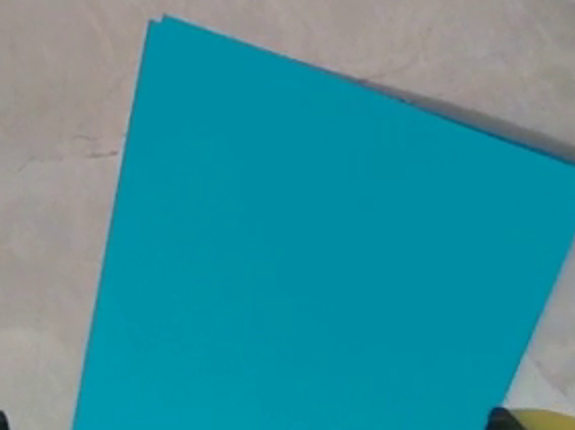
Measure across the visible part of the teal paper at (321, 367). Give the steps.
Real span ≈ 10.1 cm
Opposite edges: (92, 324), (497, 401)
Apparent span = √((497 − 92)² + (401 − 324)²) = 412 px
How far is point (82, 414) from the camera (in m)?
0.217
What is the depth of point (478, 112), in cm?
15.4
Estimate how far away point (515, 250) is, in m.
0.156
